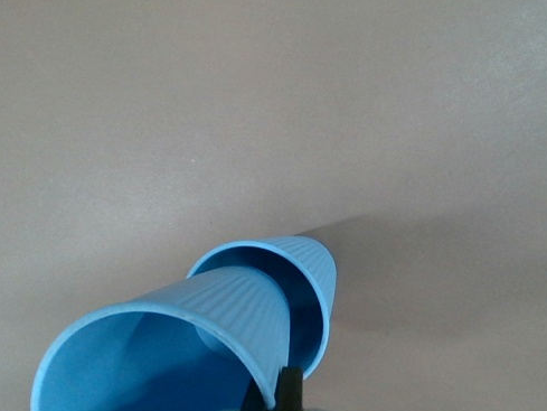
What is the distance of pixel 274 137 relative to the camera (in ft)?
1.037

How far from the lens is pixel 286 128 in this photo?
31.3cm

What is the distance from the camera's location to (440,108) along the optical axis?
284 mm

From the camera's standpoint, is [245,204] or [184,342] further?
[245,204]

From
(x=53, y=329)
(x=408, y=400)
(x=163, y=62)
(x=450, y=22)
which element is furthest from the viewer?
(x=53, y=329)

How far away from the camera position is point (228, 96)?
12.72 inches

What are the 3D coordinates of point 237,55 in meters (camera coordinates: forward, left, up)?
(0.318, 0.025, 0.107)

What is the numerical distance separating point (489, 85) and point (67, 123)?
1.042 ft

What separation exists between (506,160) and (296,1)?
0.580ft

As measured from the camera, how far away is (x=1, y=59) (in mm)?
375

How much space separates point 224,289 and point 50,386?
6.6cm

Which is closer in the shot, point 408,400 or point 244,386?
point 244,386

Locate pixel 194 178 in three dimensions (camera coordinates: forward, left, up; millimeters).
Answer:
(337, 60, 20)

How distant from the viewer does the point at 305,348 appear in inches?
10.37

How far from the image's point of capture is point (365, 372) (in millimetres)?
314

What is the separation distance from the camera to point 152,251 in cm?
35.4

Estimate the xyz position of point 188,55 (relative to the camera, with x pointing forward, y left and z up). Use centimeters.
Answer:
(32.9, 6.2, 10.9)

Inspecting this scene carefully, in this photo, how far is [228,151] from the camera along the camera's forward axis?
0.327 m

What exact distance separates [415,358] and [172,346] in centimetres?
18.3

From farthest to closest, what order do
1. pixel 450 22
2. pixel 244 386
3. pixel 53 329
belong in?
pixel 53 329
pixel 450 22
pixel 244 386

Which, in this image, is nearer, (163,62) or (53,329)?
(163,62)

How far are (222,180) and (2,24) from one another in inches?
8.73

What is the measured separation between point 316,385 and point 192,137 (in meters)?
0.212
